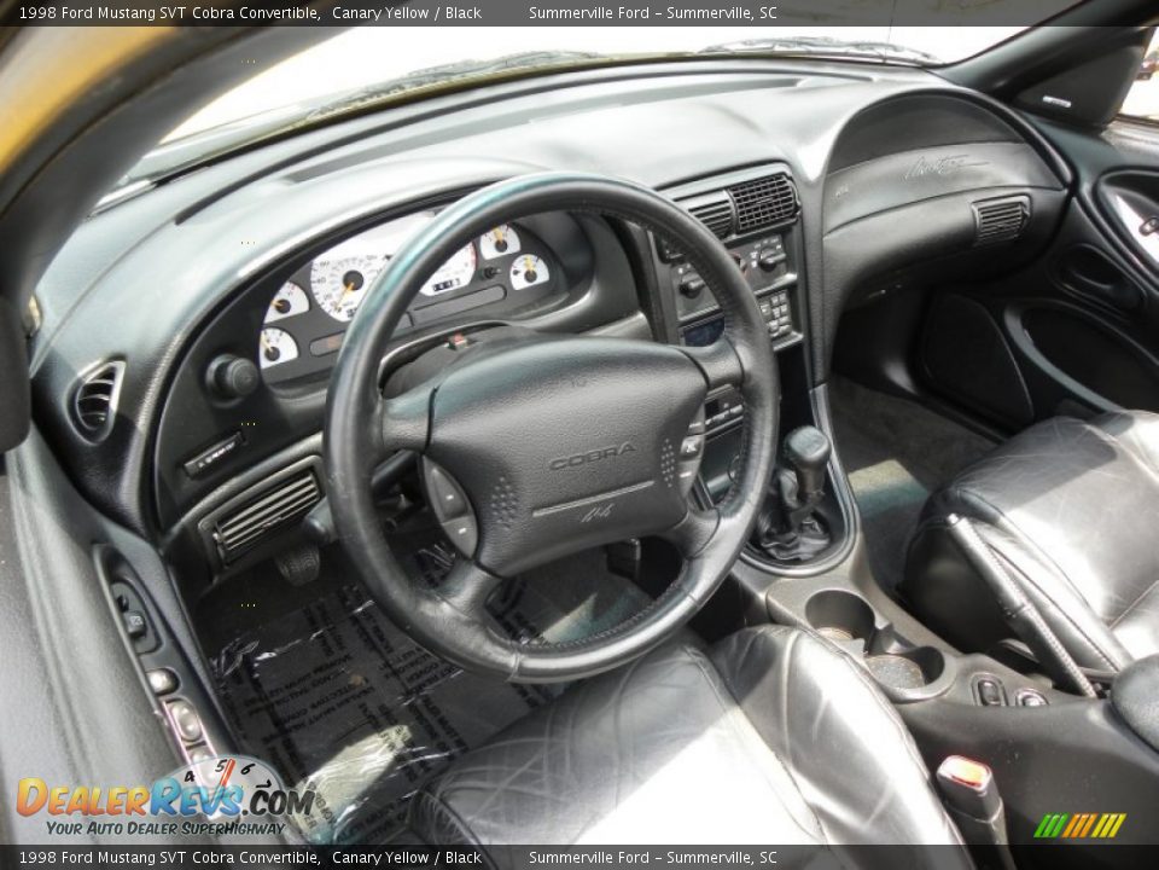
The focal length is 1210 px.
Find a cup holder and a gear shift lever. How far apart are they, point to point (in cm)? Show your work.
Cup holder: at (879, 647), depth: about 118.2 cm
Gear shift lever: at (797, 499), depth: about 121.9 cm
Gap in the image plane: about 16.0 cm
Depth gap = 121.9 - 118.2 = 3.7 cm
Distance = sqrt(gap in the image plane^2 + depth gap^2) = sqrt(16.0^2 + 3.7^2) = 16.4 cm
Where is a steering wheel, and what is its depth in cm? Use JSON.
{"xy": [548, 441], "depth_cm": 87.1}
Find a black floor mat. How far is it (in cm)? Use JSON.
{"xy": [389, 689], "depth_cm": 126.0}
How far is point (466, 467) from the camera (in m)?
0.863
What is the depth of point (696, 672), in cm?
99.6
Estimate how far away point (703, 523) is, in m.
0.960
